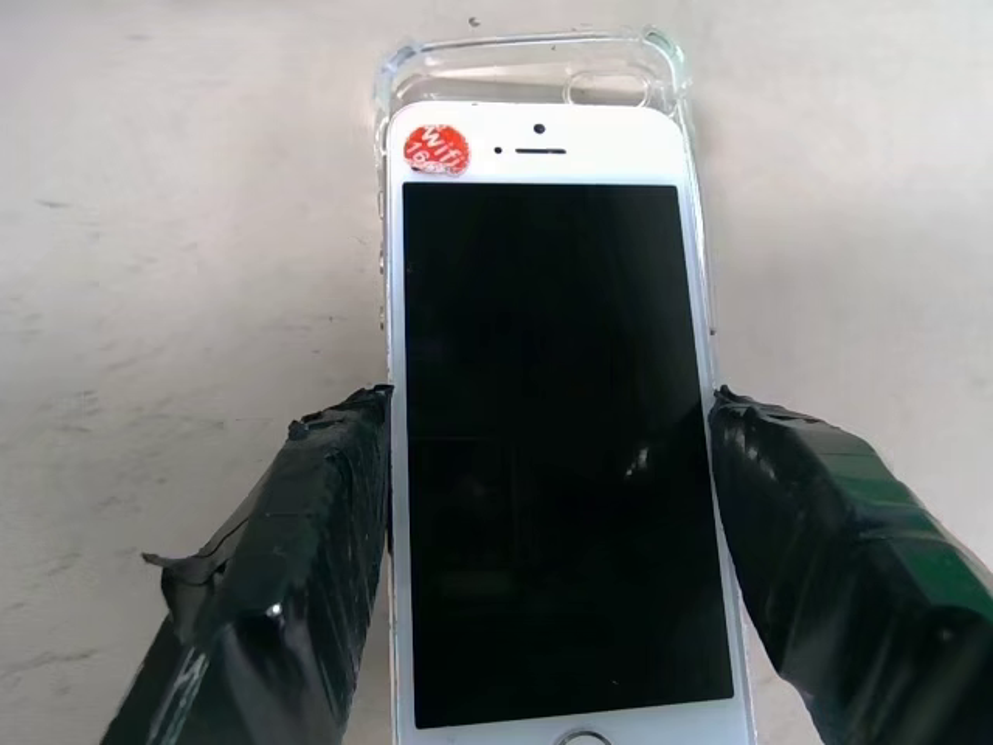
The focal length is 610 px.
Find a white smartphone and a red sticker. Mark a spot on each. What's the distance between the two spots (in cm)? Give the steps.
White smartphone: pixel (515, 629), depth: about 9.1 cm
Red sticker: pixel (436, 148), depth: about 10.8 cm
Difference in the image plane: about 7.9 cm
Depth difference = 10.8 - 9.1 = 1.7 cm
Straight-line distance = sqrt(difference in the image plane^2 + depth difference^2) = sqrt(7.9^2 + 1.7^2) = 8.1 cm
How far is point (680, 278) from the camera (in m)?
0.108
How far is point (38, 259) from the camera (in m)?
0.105
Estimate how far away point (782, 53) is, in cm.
13.6
